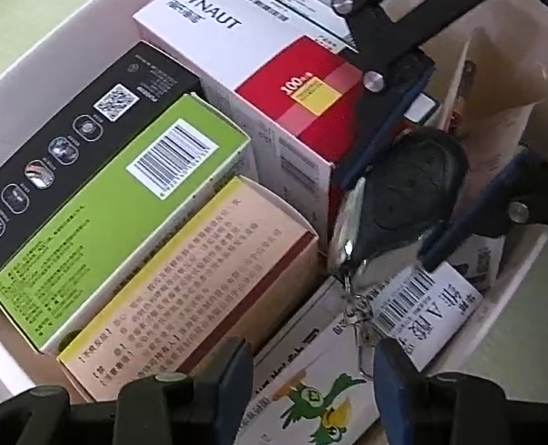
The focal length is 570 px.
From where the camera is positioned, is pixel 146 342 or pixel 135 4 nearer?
pixel 146 342

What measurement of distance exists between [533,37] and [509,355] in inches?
6.50

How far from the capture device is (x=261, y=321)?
0.673ft

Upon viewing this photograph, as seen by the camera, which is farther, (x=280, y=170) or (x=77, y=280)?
(x=280, y=170)

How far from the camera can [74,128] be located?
0.229 meters

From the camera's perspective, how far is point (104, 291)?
0.196m

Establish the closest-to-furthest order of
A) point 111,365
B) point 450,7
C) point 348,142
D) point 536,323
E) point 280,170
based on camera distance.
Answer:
1. point 450,7
2. point 111,365
3. point 348,142
4. point 280,170
5. point 536,323

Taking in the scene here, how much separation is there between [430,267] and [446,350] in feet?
0.104

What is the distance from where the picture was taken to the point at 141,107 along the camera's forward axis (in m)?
0.230

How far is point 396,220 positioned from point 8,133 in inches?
6.71

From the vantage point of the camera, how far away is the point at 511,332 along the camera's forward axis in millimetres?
290

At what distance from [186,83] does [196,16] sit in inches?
1.33

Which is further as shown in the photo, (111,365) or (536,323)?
(536,323)

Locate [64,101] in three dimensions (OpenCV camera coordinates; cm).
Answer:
(-9.6, -5.4, 24.7)

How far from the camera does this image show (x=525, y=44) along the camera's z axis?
26.1 centimetres

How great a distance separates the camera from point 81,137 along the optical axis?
226 mm

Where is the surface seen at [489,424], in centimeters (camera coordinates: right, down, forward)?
(3.5, 3.3, 8.5)

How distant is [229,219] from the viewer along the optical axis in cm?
21.0

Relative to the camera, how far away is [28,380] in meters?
0.173

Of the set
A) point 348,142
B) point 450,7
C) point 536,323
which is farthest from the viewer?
point 536,323

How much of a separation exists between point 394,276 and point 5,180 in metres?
0.161

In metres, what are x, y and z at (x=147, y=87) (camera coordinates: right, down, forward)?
(-0.054, -0.057, 0.235)
